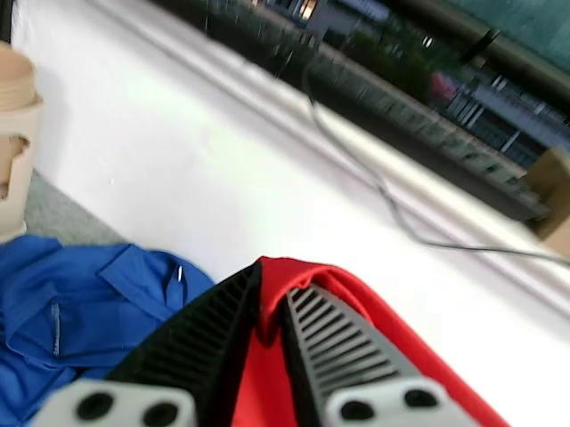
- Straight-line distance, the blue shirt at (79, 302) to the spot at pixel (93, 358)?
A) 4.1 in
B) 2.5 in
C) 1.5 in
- B
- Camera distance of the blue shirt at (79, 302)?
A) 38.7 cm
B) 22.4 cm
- A
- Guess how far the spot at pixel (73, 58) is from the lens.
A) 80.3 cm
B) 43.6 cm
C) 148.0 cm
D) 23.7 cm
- B
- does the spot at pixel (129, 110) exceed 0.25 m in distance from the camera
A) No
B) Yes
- B
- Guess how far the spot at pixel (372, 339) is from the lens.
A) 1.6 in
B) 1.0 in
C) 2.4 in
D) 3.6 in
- D
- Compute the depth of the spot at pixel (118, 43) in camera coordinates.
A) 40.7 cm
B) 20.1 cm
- A
